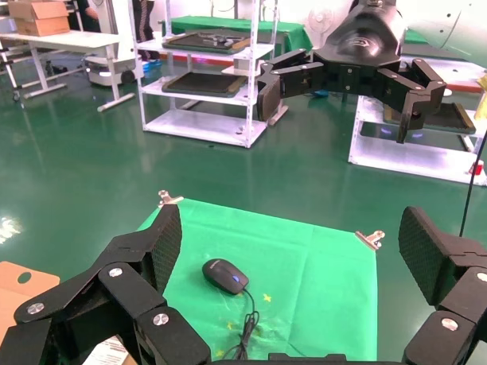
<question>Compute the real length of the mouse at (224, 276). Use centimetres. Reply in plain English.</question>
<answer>Roughly 10.0 cm.</answer>
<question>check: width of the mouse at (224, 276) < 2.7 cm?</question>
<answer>Nope</answer>
